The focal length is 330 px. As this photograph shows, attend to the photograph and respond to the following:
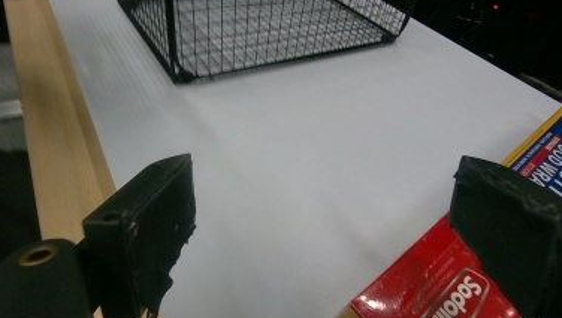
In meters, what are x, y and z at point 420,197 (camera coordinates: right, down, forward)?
(0.111, 0.031, 0.254)

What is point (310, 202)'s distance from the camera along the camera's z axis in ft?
0.78

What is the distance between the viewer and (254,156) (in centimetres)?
26.2

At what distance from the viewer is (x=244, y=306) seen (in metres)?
0.18

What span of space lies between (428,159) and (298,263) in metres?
0.16

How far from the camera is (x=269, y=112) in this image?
0.998 ft

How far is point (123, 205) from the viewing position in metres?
0.06

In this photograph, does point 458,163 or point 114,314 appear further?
point 458,163

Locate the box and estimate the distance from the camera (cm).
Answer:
(428, 299), 14.2 cm

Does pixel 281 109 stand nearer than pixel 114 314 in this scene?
No

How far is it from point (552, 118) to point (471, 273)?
7.82 inches

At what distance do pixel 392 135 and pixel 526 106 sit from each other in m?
0.21

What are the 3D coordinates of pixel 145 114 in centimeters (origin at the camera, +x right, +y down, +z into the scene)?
(-11.6, -3.8, 28.0)

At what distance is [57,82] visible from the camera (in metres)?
0.29

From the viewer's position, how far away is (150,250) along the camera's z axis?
6.3 centimetres

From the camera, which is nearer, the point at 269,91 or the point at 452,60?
the point at 269,91

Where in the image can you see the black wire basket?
[257,24]

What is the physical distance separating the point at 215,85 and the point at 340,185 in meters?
0.16

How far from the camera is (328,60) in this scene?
39.0 cm
